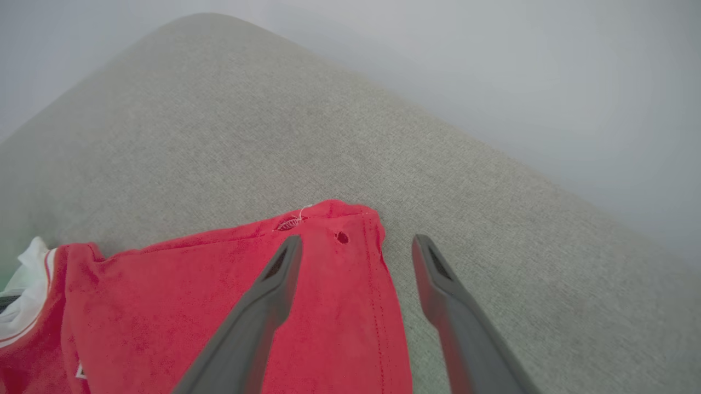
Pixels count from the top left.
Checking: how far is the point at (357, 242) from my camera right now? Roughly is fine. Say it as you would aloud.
Two hundred thirteen millimetres.

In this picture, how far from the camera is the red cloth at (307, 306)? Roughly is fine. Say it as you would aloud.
One hundred ninety-five millimetres.

